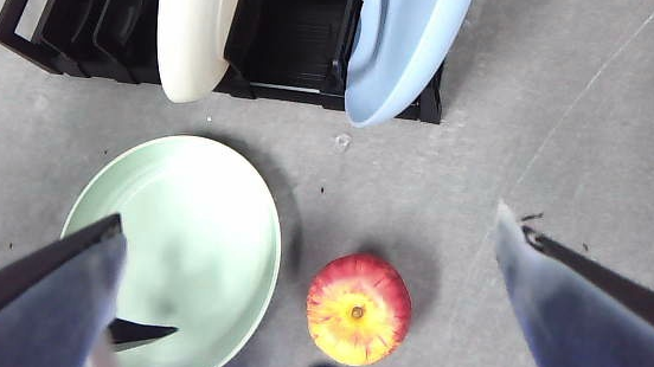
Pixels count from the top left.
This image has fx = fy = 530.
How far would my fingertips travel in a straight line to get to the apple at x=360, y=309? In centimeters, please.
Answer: About 23.0 cm
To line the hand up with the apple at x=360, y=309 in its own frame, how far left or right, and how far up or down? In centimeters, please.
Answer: Right: 2.9 cm and down: 16.1 cm
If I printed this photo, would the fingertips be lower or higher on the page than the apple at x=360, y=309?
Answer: Higher
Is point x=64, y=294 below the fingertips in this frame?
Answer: Yes
